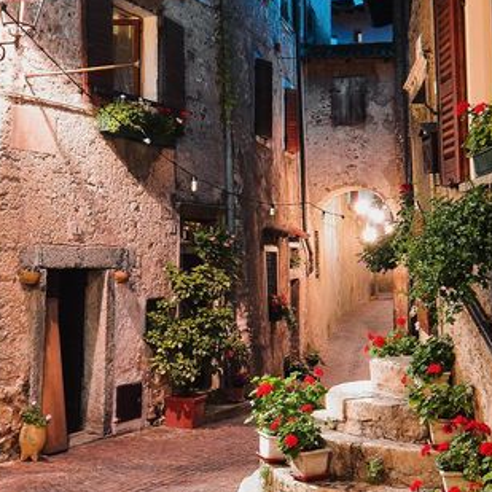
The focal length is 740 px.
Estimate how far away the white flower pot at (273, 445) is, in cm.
674.2
